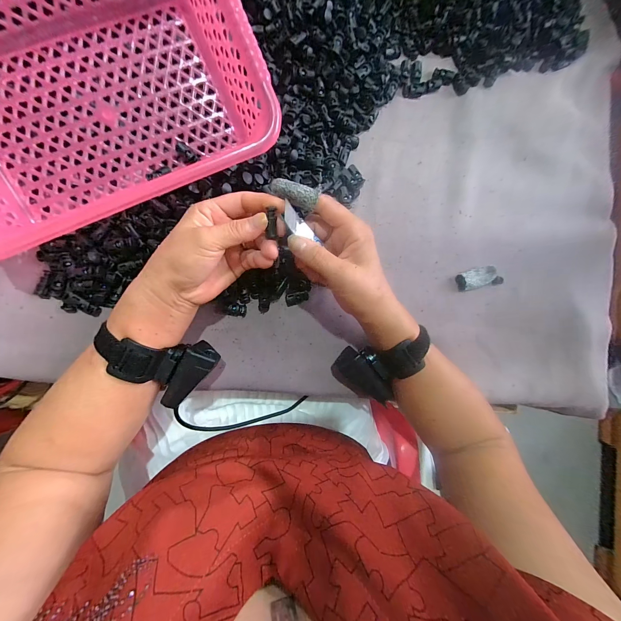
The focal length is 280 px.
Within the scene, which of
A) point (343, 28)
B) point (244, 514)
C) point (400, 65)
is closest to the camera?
point (244, 514)

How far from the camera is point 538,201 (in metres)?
0.406

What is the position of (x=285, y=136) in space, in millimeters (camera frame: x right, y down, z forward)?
(-30, -209, 334)

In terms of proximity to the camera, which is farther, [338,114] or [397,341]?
[338,114]

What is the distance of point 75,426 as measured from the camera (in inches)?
9.72

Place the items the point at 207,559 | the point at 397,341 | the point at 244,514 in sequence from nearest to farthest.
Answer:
1. the point at 207,559
2. the point at 244,514
3. the point at 397,341

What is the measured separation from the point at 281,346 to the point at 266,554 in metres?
0.192

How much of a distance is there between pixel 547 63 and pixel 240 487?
693 mm

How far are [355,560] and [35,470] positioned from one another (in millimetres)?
270

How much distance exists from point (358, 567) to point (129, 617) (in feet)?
0.432

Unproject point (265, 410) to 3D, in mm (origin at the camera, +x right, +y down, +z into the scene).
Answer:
(-63, 140, 388)

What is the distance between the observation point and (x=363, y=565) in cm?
18.1

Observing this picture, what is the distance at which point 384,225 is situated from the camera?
371mm

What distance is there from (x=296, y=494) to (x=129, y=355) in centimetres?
18.5

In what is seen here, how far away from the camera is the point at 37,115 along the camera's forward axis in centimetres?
28.3

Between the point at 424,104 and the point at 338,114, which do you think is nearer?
the point at 338,114

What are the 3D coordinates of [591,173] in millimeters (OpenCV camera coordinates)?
(425, -206, 420)

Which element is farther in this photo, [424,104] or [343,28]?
[424,104]

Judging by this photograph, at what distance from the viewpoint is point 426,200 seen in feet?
1.251

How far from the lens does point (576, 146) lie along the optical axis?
1.363 feet

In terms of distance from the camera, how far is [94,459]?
26.1 centimetres

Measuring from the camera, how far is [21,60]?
0.273 meters

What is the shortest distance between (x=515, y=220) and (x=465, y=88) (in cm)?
19.9
